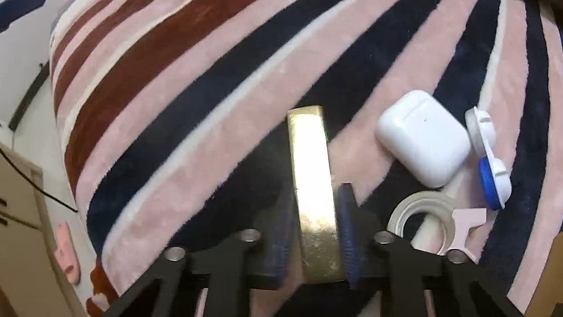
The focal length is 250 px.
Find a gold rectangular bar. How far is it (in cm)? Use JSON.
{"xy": [307, 135], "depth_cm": 12.0}
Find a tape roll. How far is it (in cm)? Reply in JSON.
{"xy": [429, 202], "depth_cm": 11.0}
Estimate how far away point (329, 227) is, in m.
0.101
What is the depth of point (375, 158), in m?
0.128
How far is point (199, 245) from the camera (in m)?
0.108
